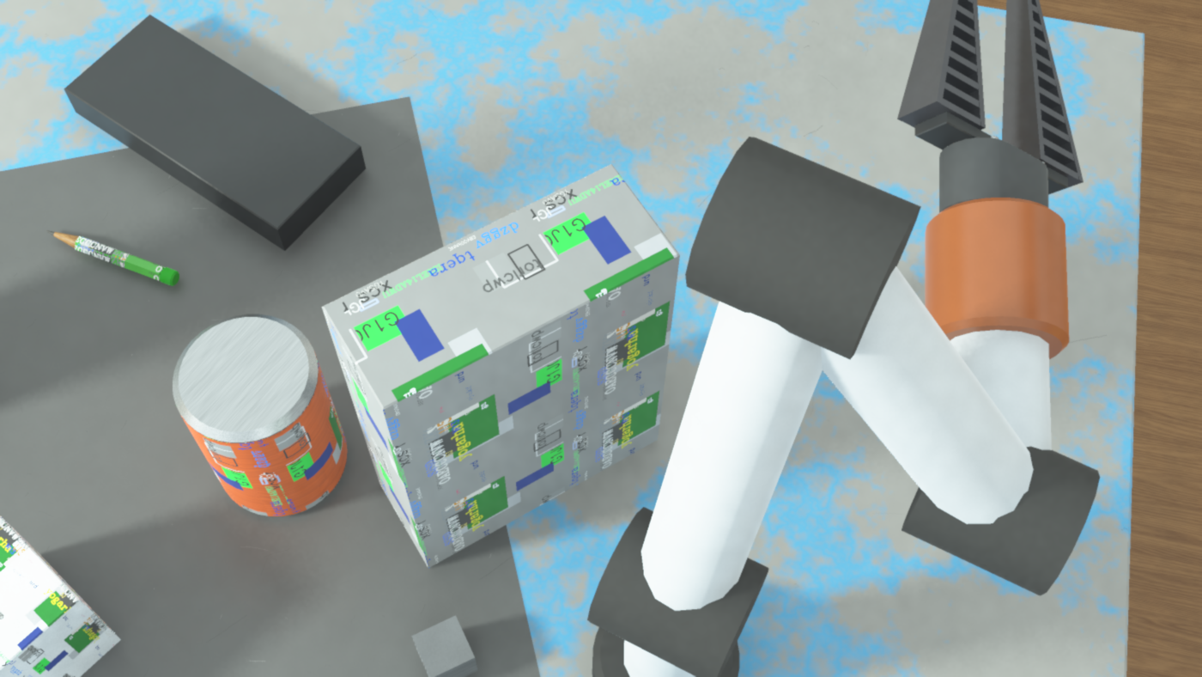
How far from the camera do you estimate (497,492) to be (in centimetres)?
73.6

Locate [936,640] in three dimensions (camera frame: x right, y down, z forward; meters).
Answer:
(0.184, 0.165, 0.754)

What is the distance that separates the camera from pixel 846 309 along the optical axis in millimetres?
457

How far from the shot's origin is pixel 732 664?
0.711 metres

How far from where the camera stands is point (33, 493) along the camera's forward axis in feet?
2.583

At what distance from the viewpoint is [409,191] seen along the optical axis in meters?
0.891

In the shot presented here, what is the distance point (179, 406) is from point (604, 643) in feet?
0.815

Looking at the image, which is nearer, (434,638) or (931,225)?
(931,225)

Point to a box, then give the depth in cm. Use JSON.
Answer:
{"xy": [217, 131], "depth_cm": 87.9}

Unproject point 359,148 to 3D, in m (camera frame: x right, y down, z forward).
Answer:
(-0.154, -0.121, 0.876)

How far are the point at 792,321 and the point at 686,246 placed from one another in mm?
407

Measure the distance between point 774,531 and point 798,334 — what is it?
0.323 m

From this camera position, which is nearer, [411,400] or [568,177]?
[411,400]

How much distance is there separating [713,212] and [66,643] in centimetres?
43.9

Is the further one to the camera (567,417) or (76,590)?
(76,590)

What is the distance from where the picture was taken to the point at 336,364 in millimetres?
830

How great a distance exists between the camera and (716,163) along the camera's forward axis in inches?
35.63

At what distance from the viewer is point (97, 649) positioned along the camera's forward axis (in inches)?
28.84
